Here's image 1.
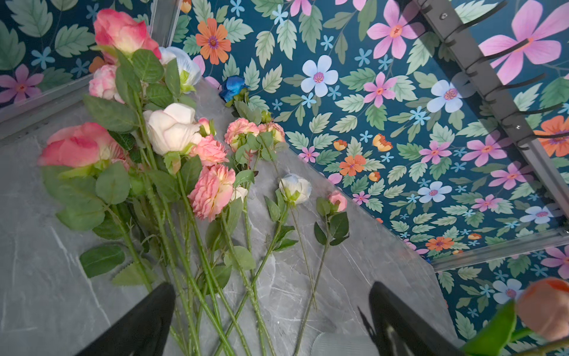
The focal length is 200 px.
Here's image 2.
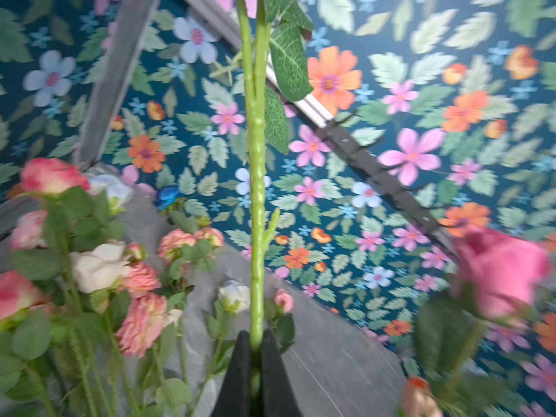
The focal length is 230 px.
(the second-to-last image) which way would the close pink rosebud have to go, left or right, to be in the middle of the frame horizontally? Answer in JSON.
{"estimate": "right"}
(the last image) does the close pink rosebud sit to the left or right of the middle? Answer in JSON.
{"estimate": "left"}
